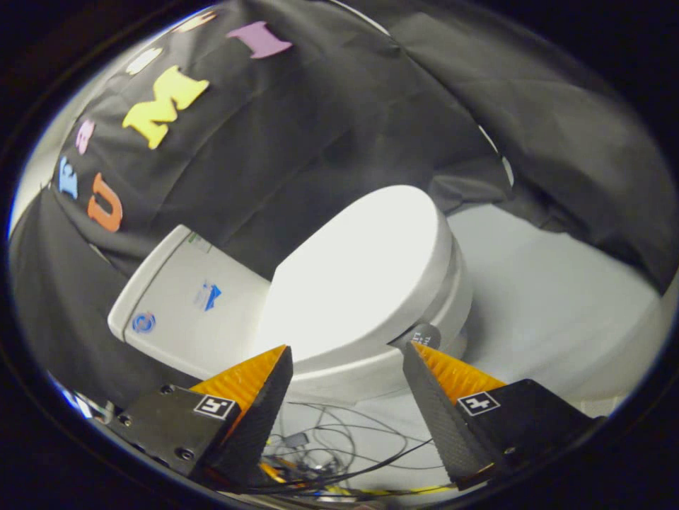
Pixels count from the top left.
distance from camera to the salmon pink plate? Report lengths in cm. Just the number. can't see any salmon pink plate
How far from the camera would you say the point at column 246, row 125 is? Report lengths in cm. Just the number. 70.9
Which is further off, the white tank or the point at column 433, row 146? point at column 433, row 146
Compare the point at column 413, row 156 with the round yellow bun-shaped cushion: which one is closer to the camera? can't see any round yellow bun-shaped cushion
